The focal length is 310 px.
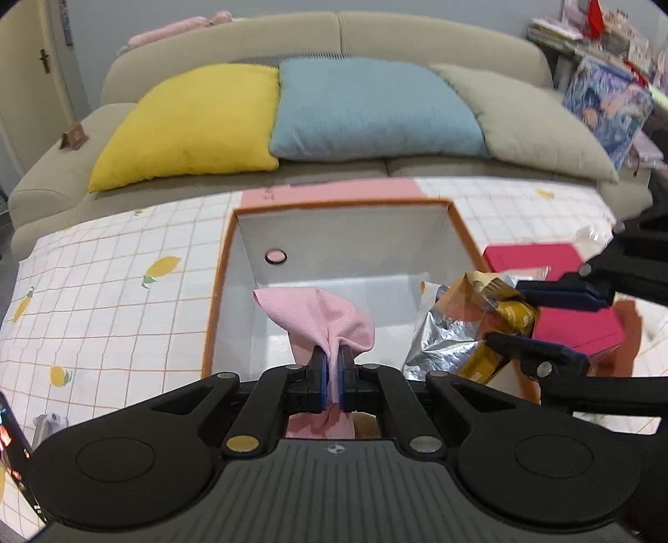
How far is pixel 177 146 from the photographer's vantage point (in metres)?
0.474

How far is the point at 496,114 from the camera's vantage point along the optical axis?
0.521m

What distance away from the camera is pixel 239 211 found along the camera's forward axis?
274mm

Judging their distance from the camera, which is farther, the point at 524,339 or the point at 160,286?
the point at 160,286

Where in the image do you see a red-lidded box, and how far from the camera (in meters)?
(579, 327), 0.188 meters

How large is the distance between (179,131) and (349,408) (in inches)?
22.74

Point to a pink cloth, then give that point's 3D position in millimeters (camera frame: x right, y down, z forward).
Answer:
[321, 313], at (-7, 18, 162)

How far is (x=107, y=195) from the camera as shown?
52.4 centimetres

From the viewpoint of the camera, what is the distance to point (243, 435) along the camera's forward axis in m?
0.062

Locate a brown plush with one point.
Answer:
(626, 329)

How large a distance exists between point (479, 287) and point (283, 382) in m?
0.097

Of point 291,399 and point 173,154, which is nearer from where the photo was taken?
point 291,399

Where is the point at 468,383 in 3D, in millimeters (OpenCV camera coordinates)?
(41, 32, 87)

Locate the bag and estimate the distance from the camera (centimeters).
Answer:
(464, 329), 15.2 centimeters

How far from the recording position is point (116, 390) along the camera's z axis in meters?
0.272

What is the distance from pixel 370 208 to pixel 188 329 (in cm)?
23.9

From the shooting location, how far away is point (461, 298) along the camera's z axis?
5.91 inches

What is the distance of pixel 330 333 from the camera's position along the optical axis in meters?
0.156

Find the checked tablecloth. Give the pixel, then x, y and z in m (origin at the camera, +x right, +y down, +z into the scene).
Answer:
(104, 301), at (-0.324, 0.031, 0.349)

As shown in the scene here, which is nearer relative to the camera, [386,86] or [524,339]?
[524,339]

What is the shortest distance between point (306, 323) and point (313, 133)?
0.431 metres

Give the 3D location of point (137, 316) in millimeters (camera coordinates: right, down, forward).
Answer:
(-250, 47, 335)
